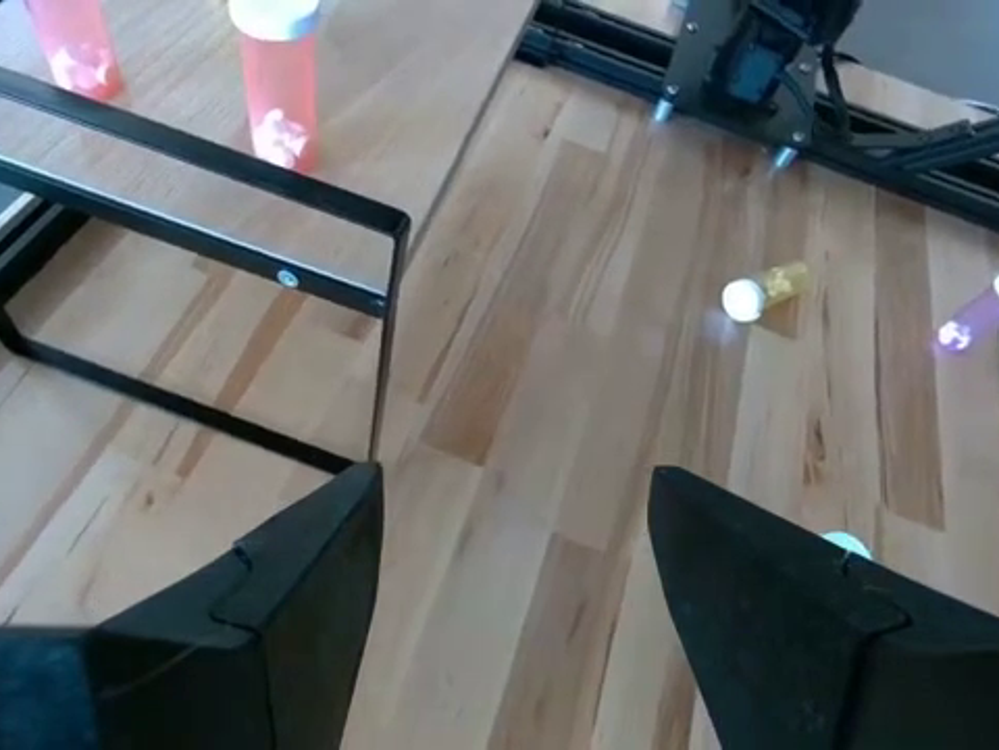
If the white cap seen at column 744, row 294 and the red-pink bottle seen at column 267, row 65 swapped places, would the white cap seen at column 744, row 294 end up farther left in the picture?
yes
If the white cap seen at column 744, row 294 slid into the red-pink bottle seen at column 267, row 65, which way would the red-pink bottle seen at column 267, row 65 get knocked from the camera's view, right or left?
left
